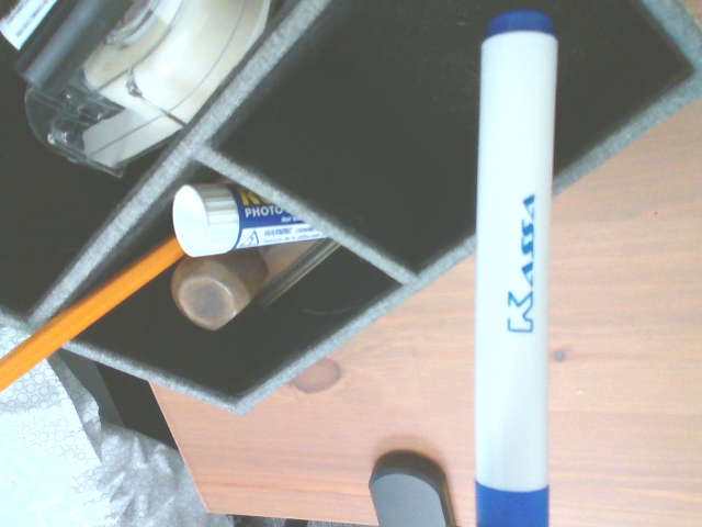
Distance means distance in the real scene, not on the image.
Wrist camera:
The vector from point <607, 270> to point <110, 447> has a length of 110.6 centimeters.
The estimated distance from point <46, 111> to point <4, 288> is 6.1 centimeters.
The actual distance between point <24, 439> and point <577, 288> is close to 103.0 centimeters.
